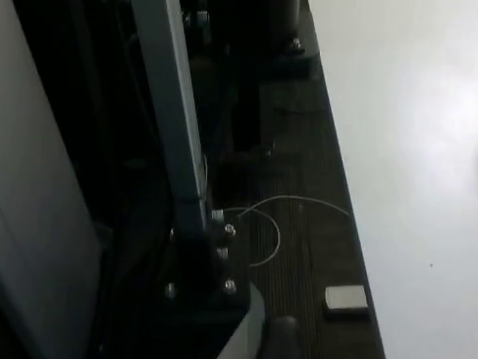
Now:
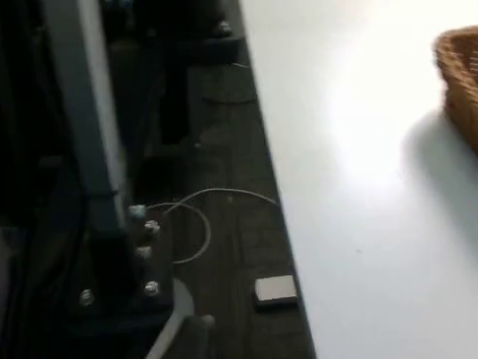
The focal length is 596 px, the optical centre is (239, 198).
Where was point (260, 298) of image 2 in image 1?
[330, 306]
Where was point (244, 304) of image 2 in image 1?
[314, 311]
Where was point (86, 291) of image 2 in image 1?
[170, 285]
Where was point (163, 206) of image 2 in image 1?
[236, 210]
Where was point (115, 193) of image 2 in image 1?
[199, 198]
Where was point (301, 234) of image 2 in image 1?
[371, 244]
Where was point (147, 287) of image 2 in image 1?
[226, 285]
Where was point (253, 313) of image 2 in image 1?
[322, 320]
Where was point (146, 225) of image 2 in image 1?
[225, 229]
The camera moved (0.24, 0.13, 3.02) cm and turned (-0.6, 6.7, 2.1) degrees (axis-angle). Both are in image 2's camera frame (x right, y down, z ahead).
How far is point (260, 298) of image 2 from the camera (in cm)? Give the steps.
In image 1: (330, 306)
Lens distortion: small
With the camera's turn undone = (330, 306) rotated by (0.6, -6.7, -2.1) degrees = (263, 296)
Disparity in x = 263 - 260 = 3 px, too small to triangulate
Estimated depth ~ 129.4 cm
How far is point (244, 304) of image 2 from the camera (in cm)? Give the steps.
In image 1: (314, 311)
Lens distortion: small
With the camera's turn undone = (314, 311) rotated by (0.6, -6.7, -2.1) degrees = (248, 302)
Disparity in x = 248 - 244 = 4 px, too small to triangulate
Estimated depth ~ 132.1 cm
